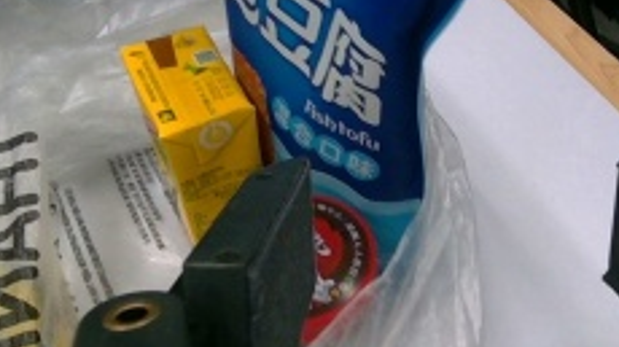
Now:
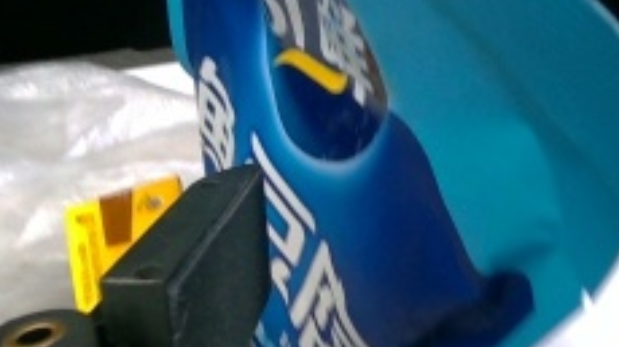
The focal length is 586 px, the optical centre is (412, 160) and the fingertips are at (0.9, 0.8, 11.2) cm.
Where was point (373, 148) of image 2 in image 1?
out of view
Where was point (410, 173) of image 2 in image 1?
out of view
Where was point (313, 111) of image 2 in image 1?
out of view
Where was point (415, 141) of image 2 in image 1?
out of view
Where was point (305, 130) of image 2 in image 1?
out of view
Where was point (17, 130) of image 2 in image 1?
[56, 13]
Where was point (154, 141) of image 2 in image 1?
[175, 12]
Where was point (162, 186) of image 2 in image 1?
[193, 30]
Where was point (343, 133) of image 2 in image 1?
out of view
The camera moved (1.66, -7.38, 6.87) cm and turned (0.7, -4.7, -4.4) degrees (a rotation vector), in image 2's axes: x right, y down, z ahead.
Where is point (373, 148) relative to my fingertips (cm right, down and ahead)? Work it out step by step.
Same point in image 1: out of view, so can't triangulate
Depth by eye ~ 12.2 cm
Right of the camera = (x - centre x) * depth / focal length = (373 - 412) * 12.2 / 586 = -0.8 cm
Down from the camera = (y - centre y) * depth / focal length = (148 - 160) * 12.2 / 586 = -0.2 cm
From the fingertips = (right, down, depth) - fingertips = (-0.8, -0.2, 12.2) - (0.9, 0.8, 11.2) = (-1.7, -1.0, 1.0) cm
Between the fingers? maybe
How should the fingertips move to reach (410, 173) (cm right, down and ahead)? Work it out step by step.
Same point in image 1: out of view, so can't triangulate
Depth by eye ~ 11.0 cm
Right of the camera = (x - centre x) * depth / focal length = (410 - 412) * 11.0 / 586 = 0.0 cm
Down from the camera = (y - centre y) * depth / focal length = (173 - 160) * 11.0 / 586 = 0.2 cm
From the fingertips = (right, down, depth) - fingertips = (0.0, 0.2, 11.0) - (0.9, 0.8, 11.2) = (-0.9, -0.6, -0.2) cm
Between the fingers? yes
